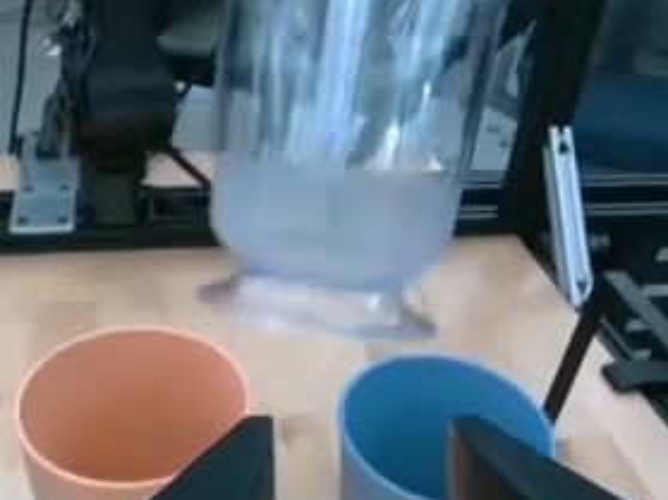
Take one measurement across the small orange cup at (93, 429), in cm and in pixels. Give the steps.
Actual size ≈ 7.9 cm
Opposite edges: (29, 483), (203, 338)
Apparent size = √((203 − 29)² + (483 − 338)²) = 226 px
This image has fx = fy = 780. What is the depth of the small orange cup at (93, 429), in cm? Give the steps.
Depth = focal length × actual size / apparent size = 780 × 7.9 / 226 = 27.3 cm
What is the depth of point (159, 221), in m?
0.66
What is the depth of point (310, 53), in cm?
17.9
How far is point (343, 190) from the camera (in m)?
0.19
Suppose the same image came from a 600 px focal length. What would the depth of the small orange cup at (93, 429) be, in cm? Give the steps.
Depth = focal length × actual size / apparent size = 600 × 7.9 / 226 = 21.0 cm
